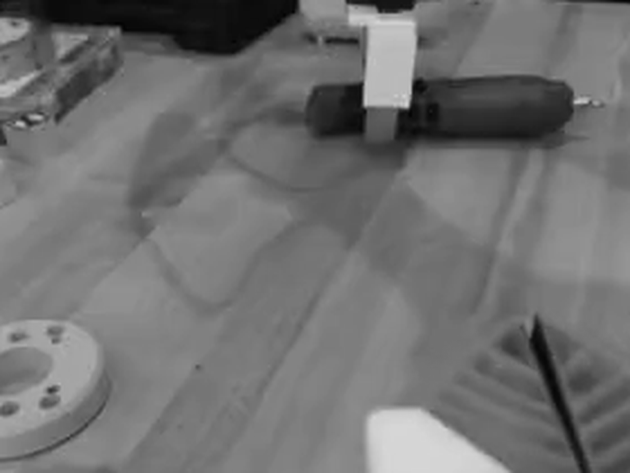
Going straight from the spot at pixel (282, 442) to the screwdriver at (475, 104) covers 33 centimeters.
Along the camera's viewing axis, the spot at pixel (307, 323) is 46 centimeters out.
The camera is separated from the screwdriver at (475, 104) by 62 centimeters.
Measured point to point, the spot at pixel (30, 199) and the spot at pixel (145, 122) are 14 centimeters apart.
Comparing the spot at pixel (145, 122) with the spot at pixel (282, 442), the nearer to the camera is the spot at pixel (282, 442).
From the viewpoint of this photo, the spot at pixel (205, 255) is 53 centimeters away.
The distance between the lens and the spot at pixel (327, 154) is 64 centimeters.
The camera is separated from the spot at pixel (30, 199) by 60 centimeters.
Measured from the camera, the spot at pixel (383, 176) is 60 centimeters away.
